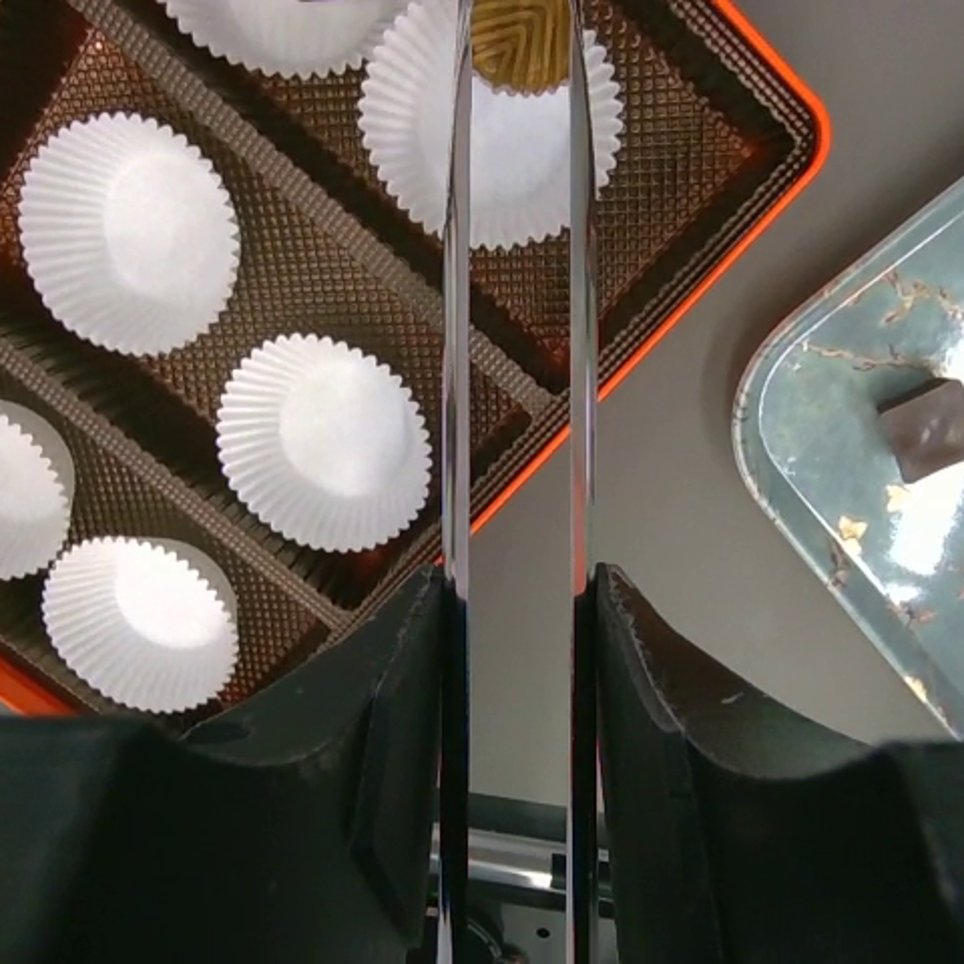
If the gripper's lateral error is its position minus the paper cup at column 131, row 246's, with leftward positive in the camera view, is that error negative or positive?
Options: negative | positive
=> negative
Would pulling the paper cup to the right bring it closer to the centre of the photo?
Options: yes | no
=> yes
